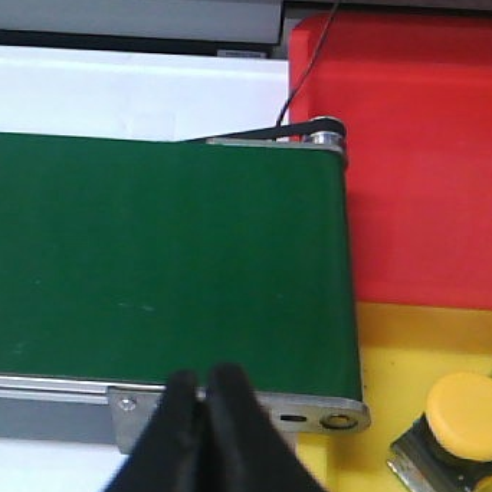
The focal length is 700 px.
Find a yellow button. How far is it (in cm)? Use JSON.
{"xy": [472, 413], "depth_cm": 29.3}
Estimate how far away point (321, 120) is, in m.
0.41
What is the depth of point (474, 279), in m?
0.42
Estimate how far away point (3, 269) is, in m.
0.35
